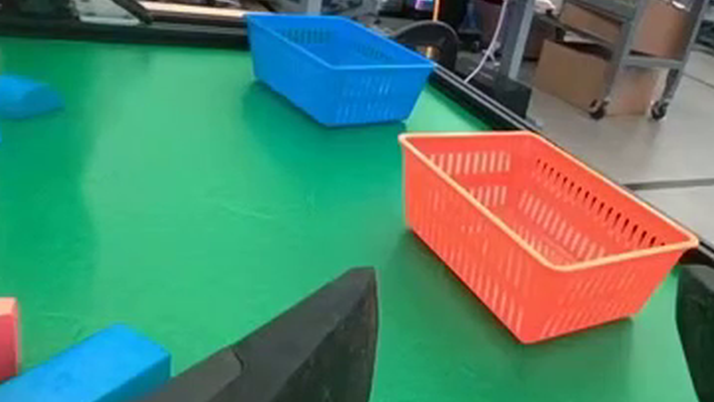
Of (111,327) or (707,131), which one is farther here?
(707,131)

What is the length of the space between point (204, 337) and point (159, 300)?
3.4cm

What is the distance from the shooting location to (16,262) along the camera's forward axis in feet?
1.053

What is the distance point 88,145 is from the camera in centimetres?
43.7

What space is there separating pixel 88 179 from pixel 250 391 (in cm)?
36.3

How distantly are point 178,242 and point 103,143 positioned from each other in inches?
5.01

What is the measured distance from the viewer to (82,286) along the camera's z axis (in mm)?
313

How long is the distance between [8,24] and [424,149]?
410 mm

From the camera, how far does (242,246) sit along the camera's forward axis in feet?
1.179

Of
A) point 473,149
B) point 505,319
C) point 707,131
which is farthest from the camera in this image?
point 707,131

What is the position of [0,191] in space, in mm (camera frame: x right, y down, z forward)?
(-186, -6, 374)

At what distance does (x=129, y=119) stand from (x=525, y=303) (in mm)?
315

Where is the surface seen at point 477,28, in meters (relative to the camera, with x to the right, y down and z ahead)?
(0.669, -0.948, 3.433)

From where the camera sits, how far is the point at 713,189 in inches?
103.79

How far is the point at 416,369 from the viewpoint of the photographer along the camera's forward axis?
11.38 inches

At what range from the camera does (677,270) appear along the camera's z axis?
40.3cm

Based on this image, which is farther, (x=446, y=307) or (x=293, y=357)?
(x=446, y=307)

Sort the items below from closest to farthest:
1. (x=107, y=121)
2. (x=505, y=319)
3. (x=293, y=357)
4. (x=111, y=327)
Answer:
(x=293, y=357)
(x=111, y=327)
(x=505, y=319)
(x=107, y=121)

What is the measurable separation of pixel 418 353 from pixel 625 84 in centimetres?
325.2

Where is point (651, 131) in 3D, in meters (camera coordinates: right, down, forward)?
(1.554, -0.364, 3.158)

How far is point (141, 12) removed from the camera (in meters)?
0.645

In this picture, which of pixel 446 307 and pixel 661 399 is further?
pixel 446 307

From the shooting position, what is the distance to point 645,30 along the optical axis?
3.024 m
